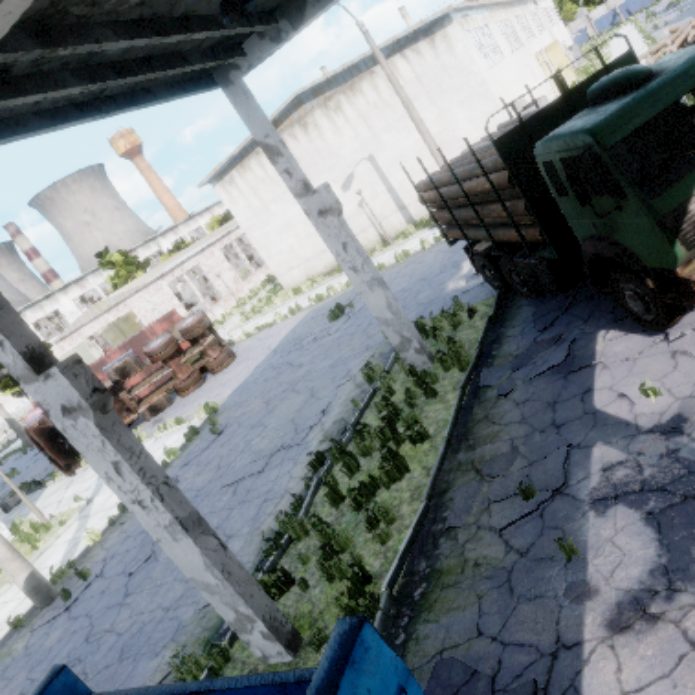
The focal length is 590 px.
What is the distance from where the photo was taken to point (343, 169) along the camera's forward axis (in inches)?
1178

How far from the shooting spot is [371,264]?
1320 centimetres

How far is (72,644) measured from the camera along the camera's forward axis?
43.3 feet

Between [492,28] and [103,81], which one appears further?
[492,28]

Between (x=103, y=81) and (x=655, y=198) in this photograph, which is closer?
(x=655, y=198)

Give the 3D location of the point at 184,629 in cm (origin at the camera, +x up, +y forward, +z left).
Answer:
(-462, 1094, 263)

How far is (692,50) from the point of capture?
25.3 feet

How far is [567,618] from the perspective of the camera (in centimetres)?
623

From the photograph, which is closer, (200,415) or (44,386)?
(44,386)

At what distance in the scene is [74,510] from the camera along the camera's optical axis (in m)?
22.2

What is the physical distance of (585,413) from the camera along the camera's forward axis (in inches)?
344

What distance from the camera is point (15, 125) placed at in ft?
27.9

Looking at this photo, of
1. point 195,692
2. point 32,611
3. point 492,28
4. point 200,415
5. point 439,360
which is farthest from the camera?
point 492,28

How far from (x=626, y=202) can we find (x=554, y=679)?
18.7 feet

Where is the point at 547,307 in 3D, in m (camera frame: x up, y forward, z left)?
(0.92, 12.55, -4.46)

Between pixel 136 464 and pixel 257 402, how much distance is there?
1242 centimetres

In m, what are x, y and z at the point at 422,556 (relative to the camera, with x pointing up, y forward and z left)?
(-2.84, 8.50, -1.10)

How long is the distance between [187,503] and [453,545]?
3.53 meters

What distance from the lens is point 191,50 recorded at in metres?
10.2

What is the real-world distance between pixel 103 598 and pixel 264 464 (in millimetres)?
4185

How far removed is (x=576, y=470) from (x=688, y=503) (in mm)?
1689

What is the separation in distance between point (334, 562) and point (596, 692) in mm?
4378

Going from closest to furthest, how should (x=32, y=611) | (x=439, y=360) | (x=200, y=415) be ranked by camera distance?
1. (x=439, y=360)
2. (x=32, y=611)
3. (x=200, y=415)
